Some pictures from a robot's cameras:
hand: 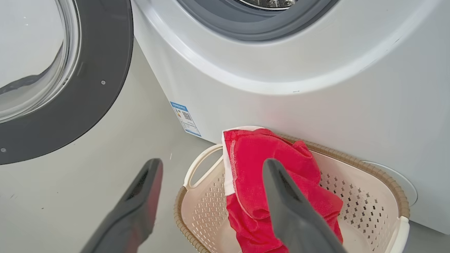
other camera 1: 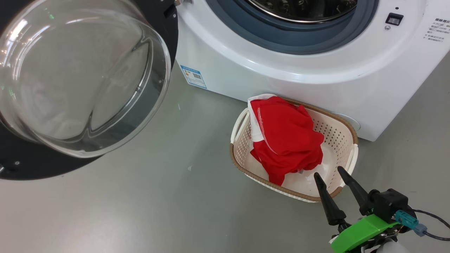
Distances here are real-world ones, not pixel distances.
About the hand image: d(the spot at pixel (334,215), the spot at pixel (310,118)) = 14.5 cm.
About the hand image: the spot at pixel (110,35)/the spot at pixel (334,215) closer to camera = The spot at pixel (334,215).
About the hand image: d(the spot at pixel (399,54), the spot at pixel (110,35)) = 41.4 cm.
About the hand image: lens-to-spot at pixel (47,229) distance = 62.7 cm.
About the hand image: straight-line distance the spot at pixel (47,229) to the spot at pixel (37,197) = 16.9 cm.
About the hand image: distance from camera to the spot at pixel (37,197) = 73.9 cm.
